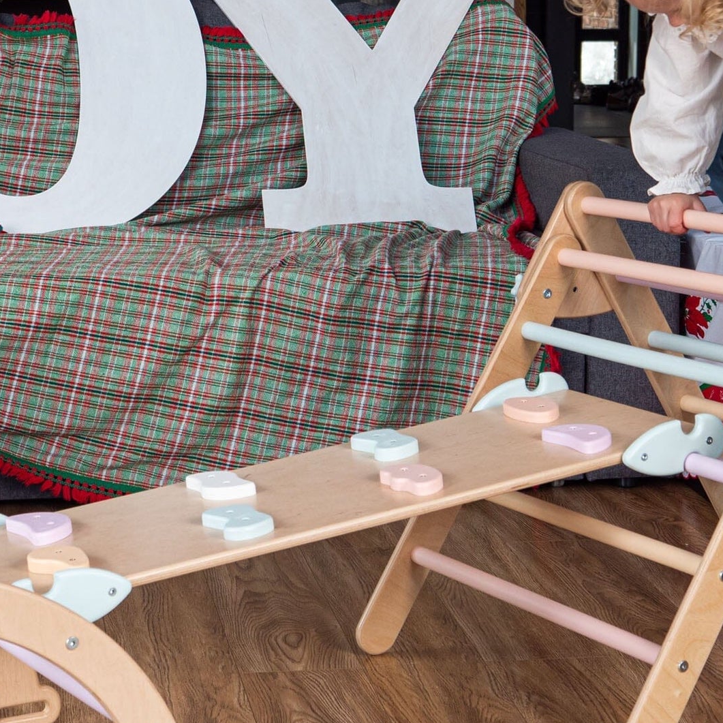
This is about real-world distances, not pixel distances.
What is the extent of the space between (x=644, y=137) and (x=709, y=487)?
51cm

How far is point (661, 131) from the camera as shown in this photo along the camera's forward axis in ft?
6.61

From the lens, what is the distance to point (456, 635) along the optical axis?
202 cm

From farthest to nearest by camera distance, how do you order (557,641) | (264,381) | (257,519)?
(264,381) > (557,641) > (257,519)

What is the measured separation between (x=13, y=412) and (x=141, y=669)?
1.09 metres

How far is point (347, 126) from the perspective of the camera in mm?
2849

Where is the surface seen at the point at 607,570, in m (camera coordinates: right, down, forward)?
(0.38, 0.32, 2.26)

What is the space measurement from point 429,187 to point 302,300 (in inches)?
20.5

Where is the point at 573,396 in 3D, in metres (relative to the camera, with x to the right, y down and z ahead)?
(0.28, 0.05, 1.95)

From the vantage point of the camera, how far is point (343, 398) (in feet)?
8.15

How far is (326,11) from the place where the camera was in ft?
9.44

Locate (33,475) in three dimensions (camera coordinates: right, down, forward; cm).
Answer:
(-56, 20, 246)

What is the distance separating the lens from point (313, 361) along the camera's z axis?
2458 mm

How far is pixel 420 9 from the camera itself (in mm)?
2920

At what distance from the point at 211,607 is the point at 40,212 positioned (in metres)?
1.00

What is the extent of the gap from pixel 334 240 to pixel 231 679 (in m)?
1.03

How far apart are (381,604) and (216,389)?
2.07ft

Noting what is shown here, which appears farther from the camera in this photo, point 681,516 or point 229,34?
point 229,34

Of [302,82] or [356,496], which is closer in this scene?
[356,496]

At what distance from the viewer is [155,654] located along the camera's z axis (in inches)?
77.2

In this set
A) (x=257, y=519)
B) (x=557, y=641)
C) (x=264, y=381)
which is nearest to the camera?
(x=257, y=519)

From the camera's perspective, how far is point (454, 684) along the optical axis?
73.5 inches

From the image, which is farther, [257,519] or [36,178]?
[36,178]
